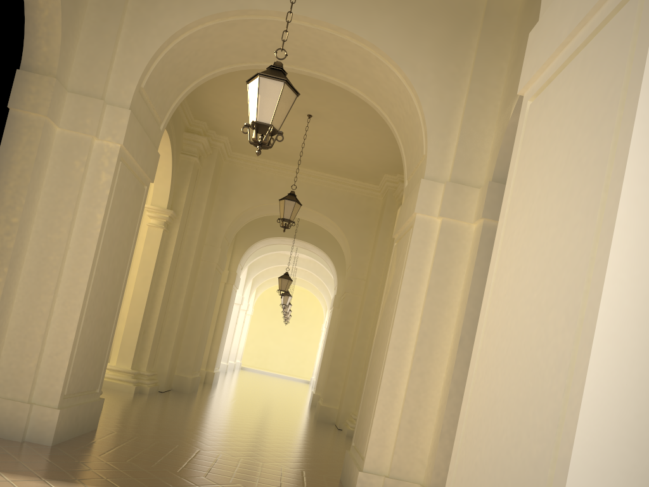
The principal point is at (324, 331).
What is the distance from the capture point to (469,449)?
3.20 m

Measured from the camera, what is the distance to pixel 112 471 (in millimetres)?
5813

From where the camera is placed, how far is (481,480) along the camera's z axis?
2.92 metres

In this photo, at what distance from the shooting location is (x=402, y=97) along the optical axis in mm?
7224

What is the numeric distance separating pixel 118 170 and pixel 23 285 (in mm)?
1737

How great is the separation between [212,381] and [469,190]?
14235mm

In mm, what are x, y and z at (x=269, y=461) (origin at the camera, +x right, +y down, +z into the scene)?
(-810, 1887, 8111)

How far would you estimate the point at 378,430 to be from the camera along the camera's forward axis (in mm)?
6578

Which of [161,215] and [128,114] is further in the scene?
[161,215]

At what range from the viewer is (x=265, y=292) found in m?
41.7

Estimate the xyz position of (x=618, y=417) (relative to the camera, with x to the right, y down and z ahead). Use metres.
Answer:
(1.13, 0.33, 2.13)

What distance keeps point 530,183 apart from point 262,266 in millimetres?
25988

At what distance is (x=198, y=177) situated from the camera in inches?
549

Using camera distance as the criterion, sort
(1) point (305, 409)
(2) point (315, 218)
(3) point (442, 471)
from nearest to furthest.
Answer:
(3) point (442, 471) → (2) point (315, 218) → (1) point (305, 409)

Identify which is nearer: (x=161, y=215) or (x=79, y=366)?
(x=79, y=366)

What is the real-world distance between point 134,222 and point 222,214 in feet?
25.1

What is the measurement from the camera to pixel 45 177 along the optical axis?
6.36 m

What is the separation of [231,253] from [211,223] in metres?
4.39

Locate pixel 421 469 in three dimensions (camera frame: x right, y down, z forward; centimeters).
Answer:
(114, 161, 649)

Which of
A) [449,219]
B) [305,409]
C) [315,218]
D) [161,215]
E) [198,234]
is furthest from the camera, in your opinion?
[305,409]

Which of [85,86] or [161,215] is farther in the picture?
[161,215]

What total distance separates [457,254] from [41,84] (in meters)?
5.04

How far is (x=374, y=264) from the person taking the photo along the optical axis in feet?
46.8
